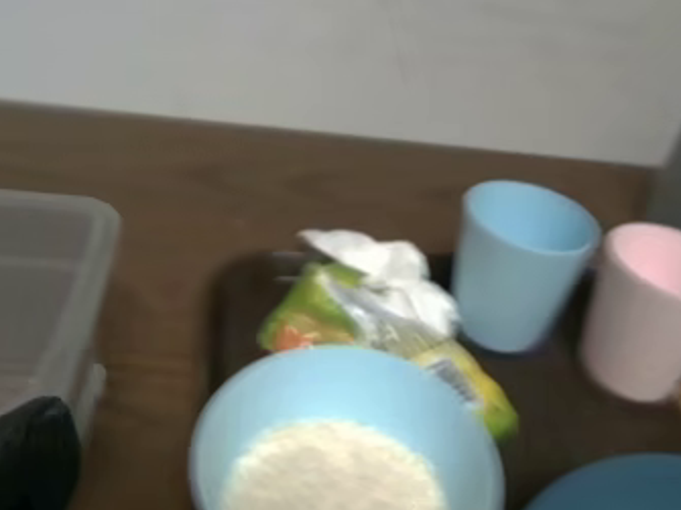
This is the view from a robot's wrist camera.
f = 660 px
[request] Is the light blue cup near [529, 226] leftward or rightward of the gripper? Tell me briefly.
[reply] Easy: right.
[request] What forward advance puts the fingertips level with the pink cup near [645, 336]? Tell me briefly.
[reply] 20.9 cm ahead.
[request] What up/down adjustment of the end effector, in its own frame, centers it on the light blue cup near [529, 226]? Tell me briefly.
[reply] The gripper should go 12.0 cm down.
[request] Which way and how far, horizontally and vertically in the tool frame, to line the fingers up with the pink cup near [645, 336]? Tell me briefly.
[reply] The gripper should go 13.4 cm right and 14.7 cm down.
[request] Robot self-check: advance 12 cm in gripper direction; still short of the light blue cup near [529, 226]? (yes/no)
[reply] Yes.
